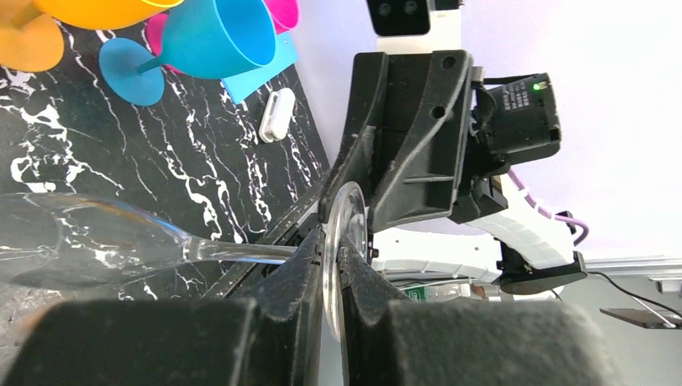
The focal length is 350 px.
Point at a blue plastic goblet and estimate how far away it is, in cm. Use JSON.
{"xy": [219, 43], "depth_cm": 29.1}
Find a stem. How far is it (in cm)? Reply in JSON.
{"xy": [18, 23], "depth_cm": 28.6}
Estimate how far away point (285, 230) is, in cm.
60.6
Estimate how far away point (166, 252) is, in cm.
17.6
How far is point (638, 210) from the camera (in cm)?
66.3
